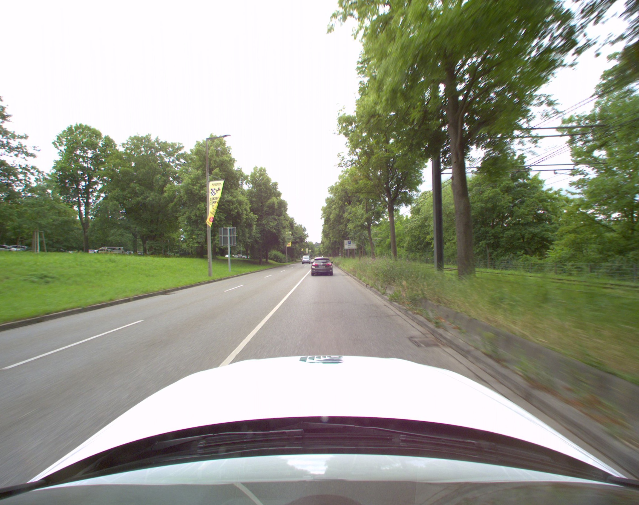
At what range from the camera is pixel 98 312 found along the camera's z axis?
853cm

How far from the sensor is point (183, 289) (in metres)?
14.7

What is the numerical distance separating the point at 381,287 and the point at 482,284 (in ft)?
17.3

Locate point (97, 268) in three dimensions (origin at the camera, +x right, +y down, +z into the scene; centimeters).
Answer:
(-1282, 93, 1522)

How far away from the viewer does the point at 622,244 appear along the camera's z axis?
18611 millimetres

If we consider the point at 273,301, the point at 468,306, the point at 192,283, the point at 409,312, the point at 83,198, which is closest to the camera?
the point at 468,306

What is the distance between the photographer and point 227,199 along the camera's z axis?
33.3m

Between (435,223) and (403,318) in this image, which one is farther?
(435,223)

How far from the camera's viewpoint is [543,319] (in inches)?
134

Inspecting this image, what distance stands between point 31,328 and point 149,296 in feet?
17.9

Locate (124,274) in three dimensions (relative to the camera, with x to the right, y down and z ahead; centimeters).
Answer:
(-1172, 131, 1587)

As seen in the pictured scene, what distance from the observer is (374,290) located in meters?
11.1

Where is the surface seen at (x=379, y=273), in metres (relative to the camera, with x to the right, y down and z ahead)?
(2.67, 0.93, 11.83)

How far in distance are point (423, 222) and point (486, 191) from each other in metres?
20.6

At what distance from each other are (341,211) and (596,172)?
2553cm

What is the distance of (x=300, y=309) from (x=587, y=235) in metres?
26.1

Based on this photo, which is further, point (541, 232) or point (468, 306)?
point (541, 232)

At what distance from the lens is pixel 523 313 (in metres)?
3.75

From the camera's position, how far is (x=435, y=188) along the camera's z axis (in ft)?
43.9

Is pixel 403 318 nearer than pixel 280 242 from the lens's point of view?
Yes

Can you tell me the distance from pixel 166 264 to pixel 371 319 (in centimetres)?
2032

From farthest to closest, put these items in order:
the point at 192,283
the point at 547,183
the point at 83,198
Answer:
the point at 83,198 > the point at 547,183 > the point at 192,283

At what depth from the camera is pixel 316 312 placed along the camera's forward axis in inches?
285
